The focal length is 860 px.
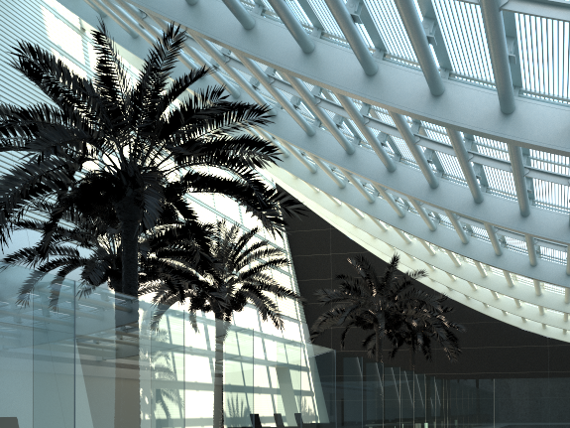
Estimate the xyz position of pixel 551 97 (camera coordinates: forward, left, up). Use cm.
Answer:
(1137, -342, 146)

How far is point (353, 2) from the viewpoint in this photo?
1073cm

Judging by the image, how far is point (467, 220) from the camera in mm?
20522

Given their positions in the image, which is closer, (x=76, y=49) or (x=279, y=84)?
(x=279, y=84)

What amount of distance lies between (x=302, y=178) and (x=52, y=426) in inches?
667

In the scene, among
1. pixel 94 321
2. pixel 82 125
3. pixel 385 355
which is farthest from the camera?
pixel 385 355

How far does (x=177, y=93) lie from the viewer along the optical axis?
1413 cm

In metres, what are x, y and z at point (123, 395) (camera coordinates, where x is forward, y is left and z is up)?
(10.28, 1.95, -2.16)

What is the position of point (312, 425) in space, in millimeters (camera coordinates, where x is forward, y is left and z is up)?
(17841, -573, -4426)

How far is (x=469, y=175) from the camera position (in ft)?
50.5

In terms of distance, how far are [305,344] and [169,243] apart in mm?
3813

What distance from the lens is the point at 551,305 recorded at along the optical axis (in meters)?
28.1

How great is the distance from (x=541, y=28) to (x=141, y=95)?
5946 millimetres

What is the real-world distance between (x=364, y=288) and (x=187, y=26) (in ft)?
62.6

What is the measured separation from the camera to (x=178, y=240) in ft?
67.4

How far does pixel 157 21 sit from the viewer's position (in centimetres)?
1591

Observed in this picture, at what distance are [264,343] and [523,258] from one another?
33.1 feet

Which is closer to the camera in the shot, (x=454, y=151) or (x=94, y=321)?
(x=94, y=321)

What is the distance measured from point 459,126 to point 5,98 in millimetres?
14454

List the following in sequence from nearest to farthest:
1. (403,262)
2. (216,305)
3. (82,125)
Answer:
1. (82,125)
2. (216,305)
3. (403,262)

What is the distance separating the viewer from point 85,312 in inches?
381

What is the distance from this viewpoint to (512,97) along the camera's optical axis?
35.7 feet

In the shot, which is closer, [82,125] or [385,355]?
[82,125]
